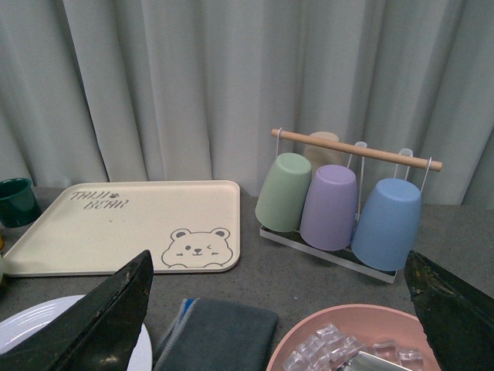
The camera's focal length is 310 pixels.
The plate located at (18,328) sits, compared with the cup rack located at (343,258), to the left in the photo.
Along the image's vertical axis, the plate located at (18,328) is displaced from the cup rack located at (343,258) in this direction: down.
